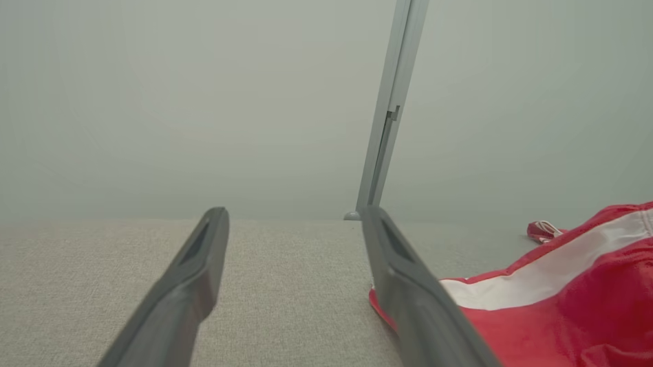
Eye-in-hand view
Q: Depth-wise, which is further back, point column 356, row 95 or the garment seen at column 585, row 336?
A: Point column 356, row 95.
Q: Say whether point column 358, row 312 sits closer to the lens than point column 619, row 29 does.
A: Yes.
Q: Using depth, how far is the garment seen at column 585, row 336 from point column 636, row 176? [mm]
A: 1025 mm.
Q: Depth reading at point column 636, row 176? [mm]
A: 1012 mm.
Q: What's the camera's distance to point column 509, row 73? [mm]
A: 794 mm.
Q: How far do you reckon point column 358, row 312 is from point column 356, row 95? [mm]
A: 513 mm.
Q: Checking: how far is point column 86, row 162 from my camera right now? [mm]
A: 617 mm.
